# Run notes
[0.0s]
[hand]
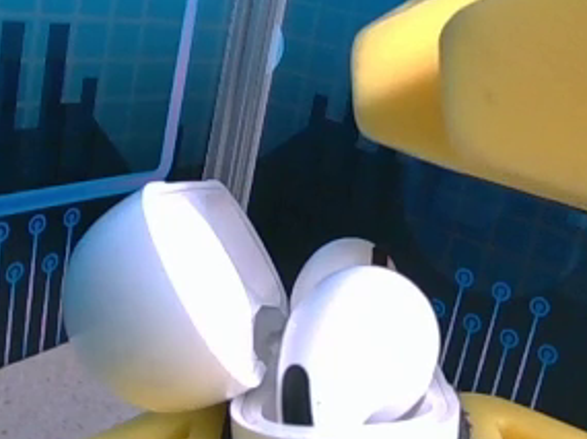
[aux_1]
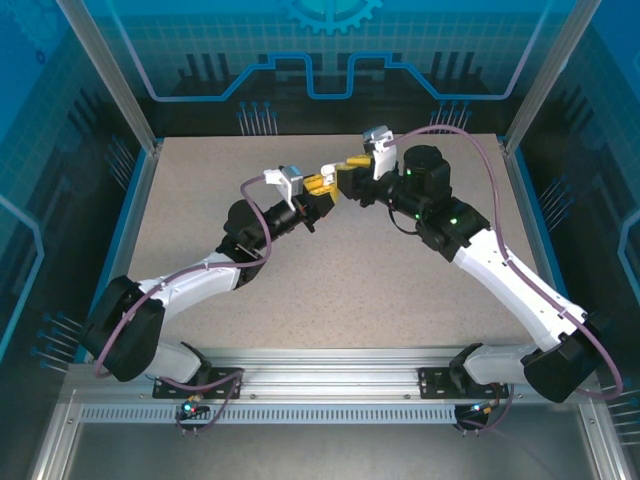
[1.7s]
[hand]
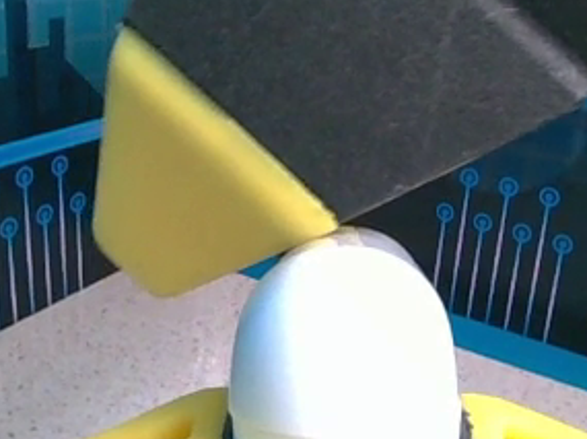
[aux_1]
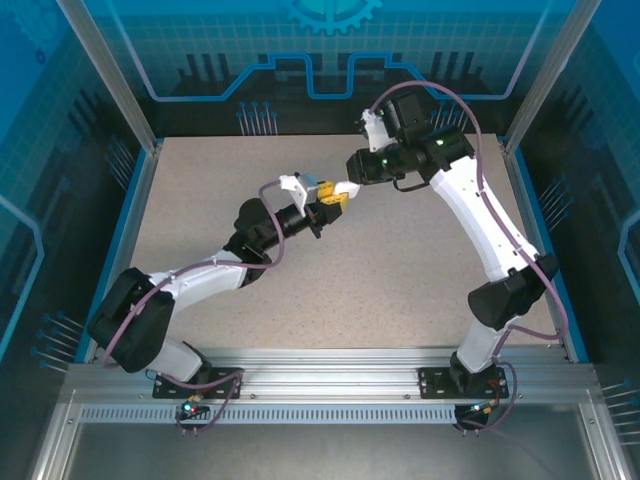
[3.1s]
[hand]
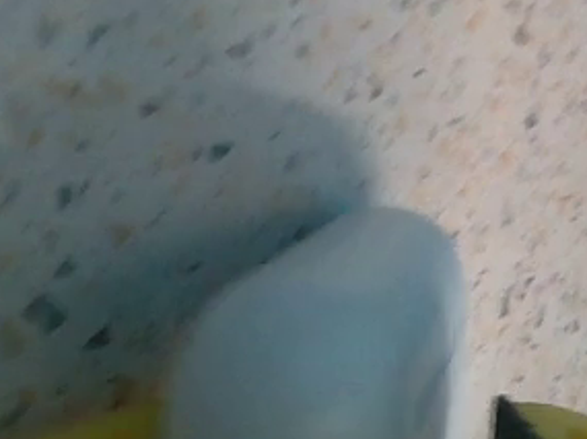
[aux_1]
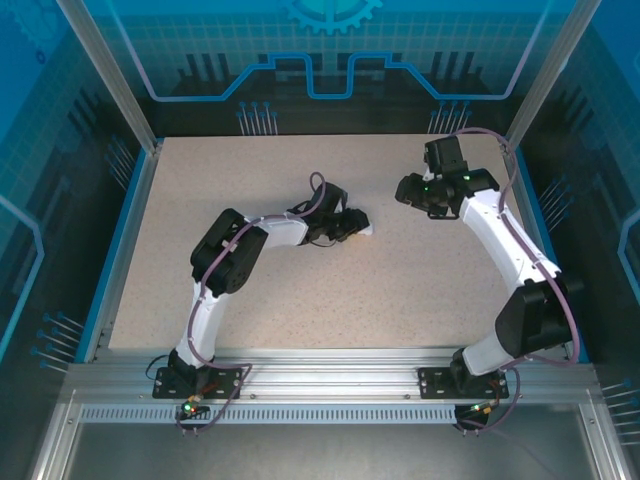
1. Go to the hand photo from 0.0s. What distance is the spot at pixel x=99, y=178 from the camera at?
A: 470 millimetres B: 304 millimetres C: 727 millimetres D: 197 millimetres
C
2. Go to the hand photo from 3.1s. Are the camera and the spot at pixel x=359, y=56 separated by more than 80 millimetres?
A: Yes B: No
A
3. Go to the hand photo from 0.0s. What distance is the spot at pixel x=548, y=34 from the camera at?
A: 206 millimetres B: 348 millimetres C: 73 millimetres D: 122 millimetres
C
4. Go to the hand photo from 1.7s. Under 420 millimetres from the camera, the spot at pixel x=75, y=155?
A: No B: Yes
A
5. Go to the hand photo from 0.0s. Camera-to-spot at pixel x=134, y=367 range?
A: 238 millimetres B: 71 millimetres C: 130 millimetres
B
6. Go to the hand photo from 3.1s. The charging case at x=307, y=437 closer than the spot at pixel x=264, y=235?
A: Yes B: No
A
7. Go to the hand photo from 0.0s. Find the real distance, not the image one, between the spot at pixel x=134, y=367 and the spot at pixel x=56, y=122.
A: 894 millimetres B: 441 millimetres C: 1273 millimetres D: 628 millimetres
D
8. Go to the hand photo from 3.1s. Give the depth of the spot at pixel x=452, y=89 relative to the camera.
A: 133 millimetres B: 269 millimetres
A
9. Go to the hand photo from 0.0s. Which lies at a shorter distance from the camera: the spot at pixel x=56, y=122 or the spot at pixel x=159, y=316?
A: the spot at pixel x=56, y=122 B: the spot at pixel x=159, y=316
B
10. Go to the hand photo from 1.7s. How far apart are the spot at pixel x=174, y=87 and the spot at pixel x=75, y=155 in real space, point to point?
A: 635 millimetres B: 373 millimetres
A
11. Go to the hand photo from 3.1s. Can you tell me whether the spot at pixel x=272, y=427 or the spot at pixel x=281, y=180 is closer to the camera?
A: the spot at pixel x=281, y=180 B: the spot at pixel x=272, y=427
B
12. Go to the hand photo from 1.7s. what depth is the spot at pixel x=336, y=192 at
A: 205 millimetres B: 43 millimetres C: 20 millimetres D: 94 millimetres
D
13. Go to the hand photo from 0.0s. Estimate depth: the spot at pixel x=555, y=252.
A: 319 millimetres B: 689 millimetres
B
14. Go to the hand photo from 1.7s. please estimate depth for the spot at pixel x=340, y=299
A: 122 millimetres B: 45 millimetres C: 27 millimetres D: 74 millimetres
D
